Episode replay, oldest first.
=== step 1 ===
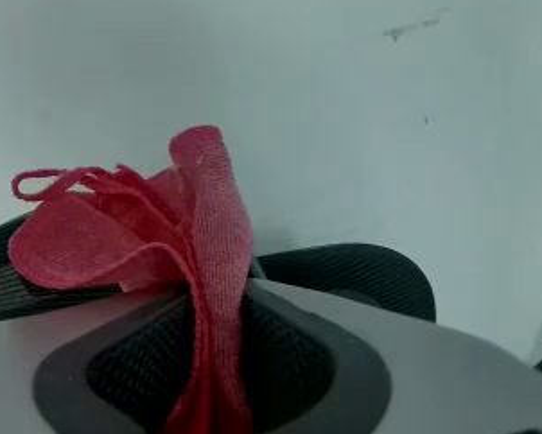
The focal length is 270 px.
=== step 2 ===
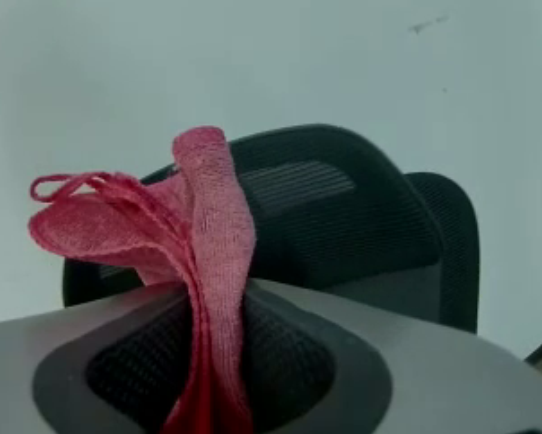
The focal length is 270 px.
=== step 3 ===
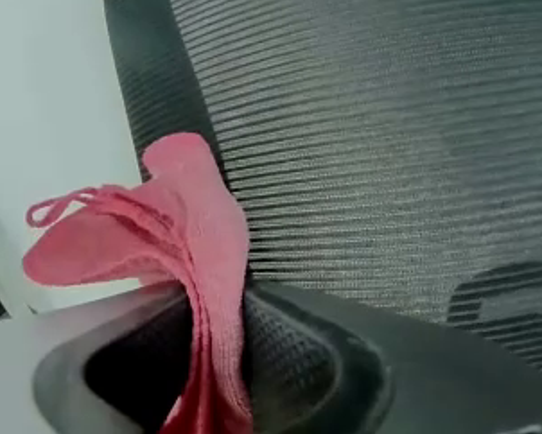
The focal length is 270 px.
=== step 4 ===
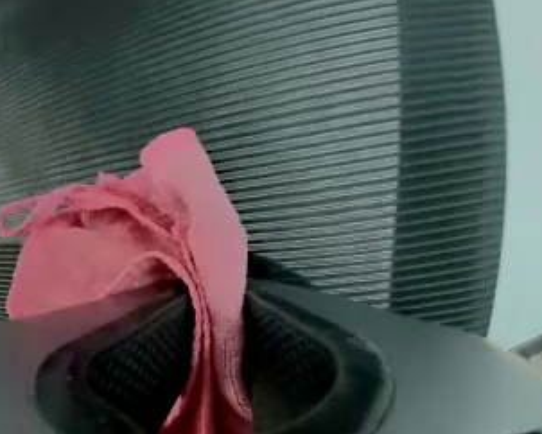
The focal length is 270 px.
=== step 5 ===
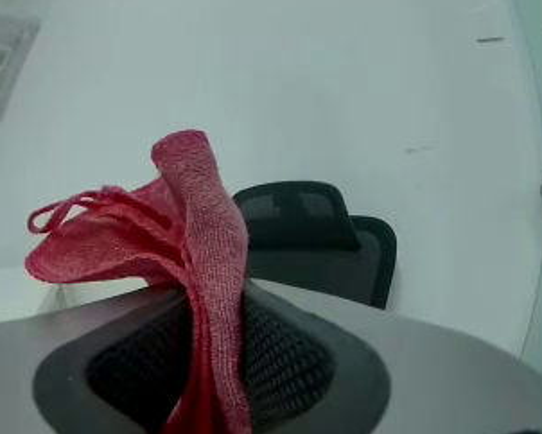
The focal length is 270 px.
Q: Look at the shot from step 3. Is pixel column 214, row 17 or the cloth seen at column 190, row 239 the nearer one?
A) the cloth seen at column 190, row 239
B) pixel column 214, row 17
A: A
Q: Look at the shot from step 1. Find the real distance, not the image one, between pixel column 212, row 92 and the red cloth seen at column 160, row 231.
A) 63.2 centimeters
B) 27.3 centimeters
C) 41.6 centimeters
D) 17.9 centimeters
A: D
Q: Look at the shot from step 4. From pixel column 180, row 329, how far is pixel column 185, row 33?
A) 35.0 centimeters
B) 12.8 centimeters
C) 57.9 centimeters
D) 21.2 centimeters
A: B
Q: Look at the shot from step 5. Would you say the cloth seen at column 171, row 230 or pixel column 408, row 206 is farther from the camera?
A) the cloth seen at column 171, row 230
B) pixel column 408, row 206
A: B
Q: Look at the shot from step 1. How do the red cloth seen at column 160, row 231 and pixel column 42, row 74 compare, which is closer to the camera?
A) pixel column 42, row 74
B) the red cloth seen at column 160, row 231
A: B
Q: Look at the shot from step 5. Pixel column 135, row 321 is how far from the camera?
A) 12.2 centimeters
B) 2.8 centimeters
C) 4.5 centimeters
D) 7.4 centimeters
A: D
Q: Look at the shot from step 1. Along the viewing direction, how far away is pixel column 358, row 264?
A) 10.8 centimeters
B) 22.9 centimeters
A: B
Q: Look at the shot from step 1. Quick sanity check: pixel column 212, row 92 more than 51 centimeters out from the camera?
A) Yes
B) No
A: B
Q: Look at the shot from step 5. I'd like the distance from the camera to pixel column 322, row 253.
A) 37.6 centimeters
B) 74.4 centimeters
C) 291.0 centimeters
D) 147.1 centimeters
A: B
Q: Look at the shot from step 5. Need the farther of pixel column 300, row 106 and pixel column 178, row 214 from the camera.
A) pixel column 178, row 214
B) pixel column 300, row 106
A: B
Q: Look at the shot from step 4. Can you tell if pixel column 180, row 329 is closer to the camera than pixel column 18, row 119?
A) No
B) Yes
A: B
